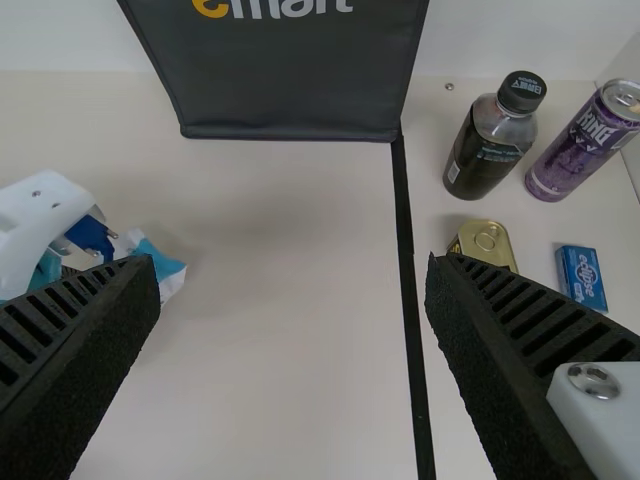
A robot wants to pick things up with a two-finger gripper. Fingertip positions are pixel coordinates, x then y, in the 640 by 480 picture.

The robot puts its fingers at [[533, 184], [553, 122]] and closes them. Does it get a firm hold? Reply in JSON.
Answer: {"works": false, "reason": "misses"}

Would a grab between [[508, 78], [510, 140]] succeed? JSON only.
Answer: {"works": true}

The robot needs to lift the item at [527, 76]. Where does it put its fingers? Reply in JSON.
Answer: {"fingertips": [[475, 96], [541, 129]]}

